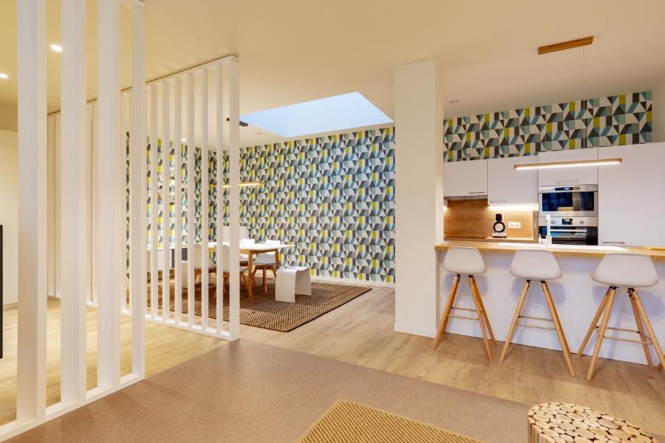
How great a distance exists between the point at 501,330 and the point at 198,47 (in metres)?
4.08

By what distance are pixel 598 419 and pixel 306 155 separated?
20.7ft

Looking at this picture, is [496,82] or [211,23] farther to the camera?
[496,82]

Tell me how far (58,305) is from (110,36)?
4.03 metres

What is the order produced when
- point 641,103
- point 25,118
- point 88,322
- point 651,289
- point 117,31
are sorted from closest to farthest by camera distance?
point 25,118
point 117,31
point 651,289
point 88,322
point 641,103

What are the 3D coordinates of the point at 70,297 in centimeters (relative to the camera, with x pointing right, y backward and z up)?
(-171, -223, -50)

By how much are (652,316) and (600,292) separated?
376 mm

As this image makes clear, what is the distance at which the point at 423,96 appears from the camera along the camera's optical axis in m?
3.67

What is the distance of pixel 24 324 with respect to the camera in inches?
79.3

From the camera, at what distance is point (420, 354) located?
3222 mm

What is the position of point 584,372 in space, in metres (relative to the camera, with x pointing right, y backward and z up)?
(2.00, -2.90, -1.20)

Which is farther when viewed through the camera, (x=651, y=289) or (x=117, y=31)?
(x=651, y=289)

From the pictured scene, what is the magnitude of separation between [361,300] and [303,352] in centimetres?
224

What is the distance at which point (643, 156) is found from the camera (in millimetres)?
4381

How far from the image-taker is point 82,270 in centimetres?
226

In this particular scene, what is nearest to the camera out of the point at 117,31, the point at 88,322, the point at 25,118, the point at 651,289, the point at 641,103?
the point at 25,118

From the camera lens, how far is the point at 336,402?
2342 millimetres

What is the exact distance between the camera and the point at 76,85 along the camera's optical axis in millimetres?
2242

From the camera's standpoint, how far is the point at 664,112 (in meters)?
4.37

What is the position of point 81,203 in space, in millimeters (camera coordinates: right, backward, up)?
(-1657, -2265, 117)

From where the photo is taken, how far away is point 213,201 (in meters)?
8.44

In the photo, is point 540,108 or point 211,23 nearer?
point 211,23

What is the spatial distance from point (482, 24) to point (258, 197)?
18.6 feet
